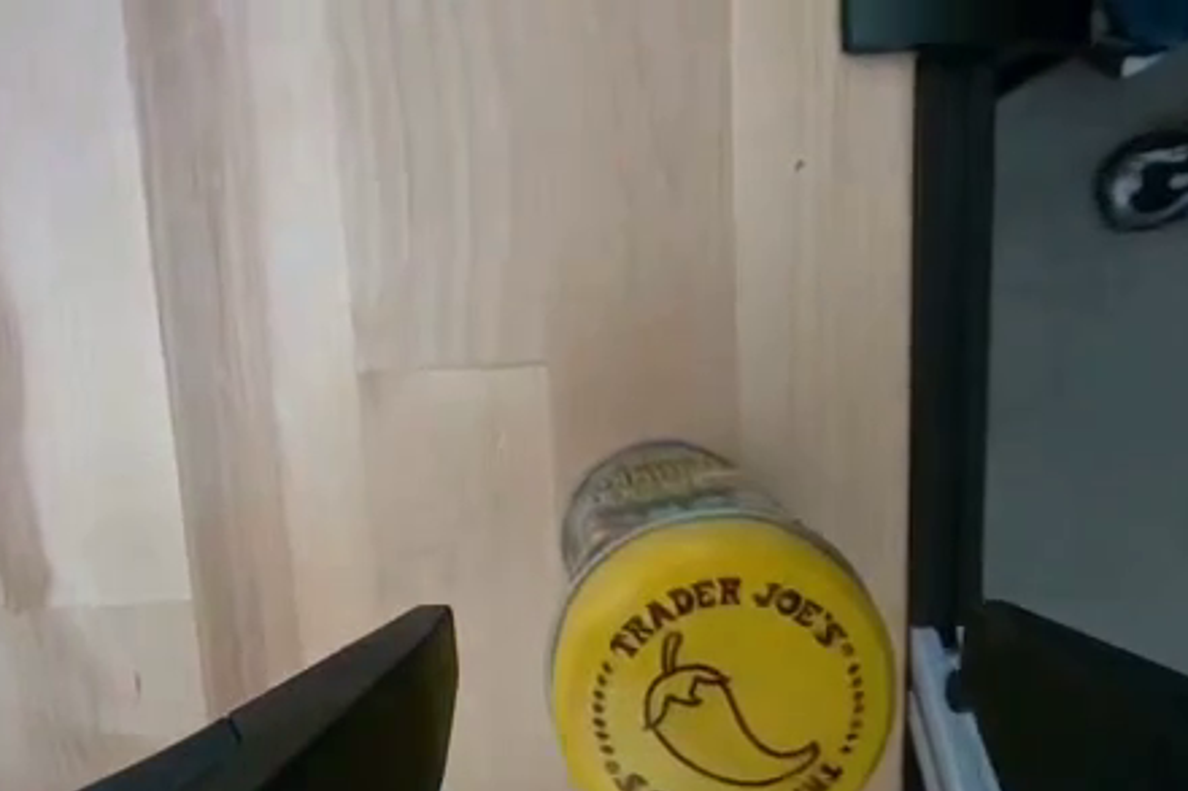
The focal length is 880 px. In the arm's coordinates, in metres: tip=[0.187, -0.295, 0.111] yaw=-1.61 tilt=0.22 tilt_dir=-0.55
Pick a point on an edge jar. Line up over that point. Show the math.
Edge jar: at (719, 714)
Where the gripper would land: (689, 632)
Gap right in the picture ~ 0.004 m
Gap up in the picture ~ -0.012 m
Picture right, in the arm's axes = (cos(yaw), sin(yaw)) = (cos(-1.61), sin(-1.61)) = (-0.039, -0.999)
Picture up, in the arm's axes = (-sin(yaw), cos(yaw)) = (0.999, -0.039)
Move = gap right * picture right + gap up * picture up = 0.004 * (-0.039, -0.999) + (-0.012) * (0.999, -0.039) = (-0.012, -0.004) m
Target = tip + move = (0.187, -0.295) + (-0.012, -0.004) = (0.175, -0.299) m
Distance to move = sqrt((-0.012)**2 + (-0.004)**2) = 0.013 m
Lined up to begin with (within 0.02 m)? 0.013 < 0.02, so yes
